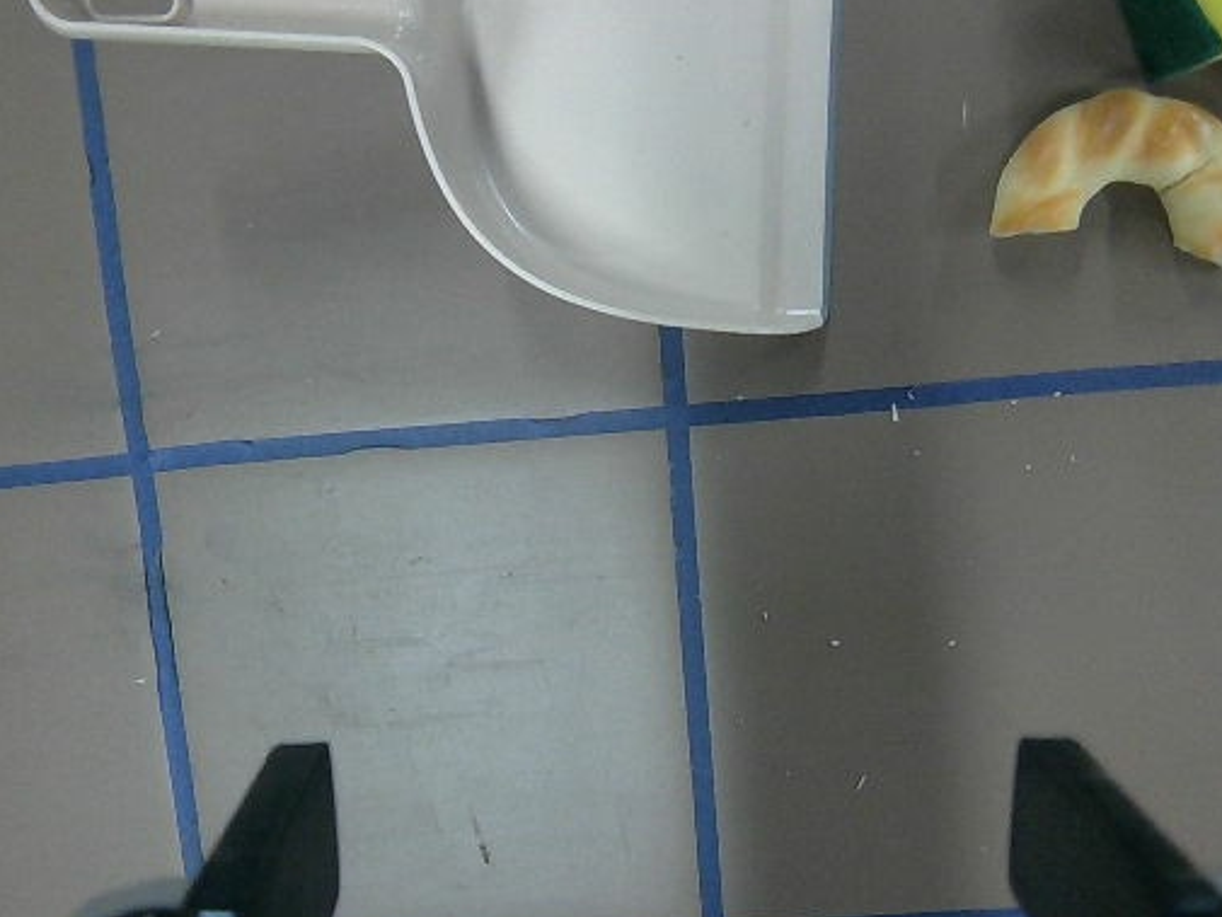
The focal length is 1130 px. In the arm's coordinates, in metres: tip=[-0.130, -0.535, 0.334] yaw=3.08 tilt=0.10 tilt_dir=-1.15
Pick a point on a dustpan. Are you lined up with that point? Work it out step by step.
Dustpan: at (632, 90)
Going straight down, the gripper lands at: (673, 473)
Offset right in the image ≈ -0.016 m
Offset up in the image ≈ 0.159 m
Image right, in the arm's axes = (cos(yaw), sin(yaw)) = (cos(3.08), sin(3.08)) = (-0.998, 0.062)
Image up, in the arm's axes = (-sin(yaw), cos(yaw)) = (-0.062, -0.998)
Move = offset right × image right + offset up × image up = -0.016 × (-0.998, 0.062) + 0.159 × (-0.062, -0.998) = (0.006, -0.160) m
New position = tip + move = (-0.130, -0.535) + (0.006, -0.160) = (-0.124, -0.695) m
Distance to move = √(0.006² + (-0.160)²) = 0.160 m
Lined up (within 0.02 m)? 0.160 ≥ 0.02, so no
